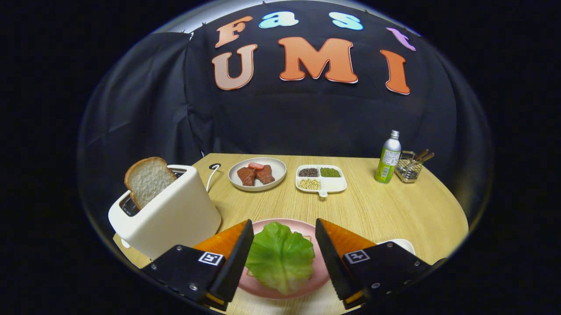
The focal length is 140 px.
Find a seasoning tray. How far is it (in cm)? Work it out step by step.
Position in the image: (331, 184)
Edges: (295, 181), (346, 181)
Apparent size = 346 - 295 = 51 px
Actual size ≈ 17.0 cm
Distance from the camera = focal length × actual size / apparent size = 140 × 17.0 / 51 = 46.7 cm
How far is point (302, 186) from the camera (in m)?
0.43
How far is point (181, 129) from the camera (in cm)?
76.4
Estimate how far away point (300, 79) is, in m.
0.57
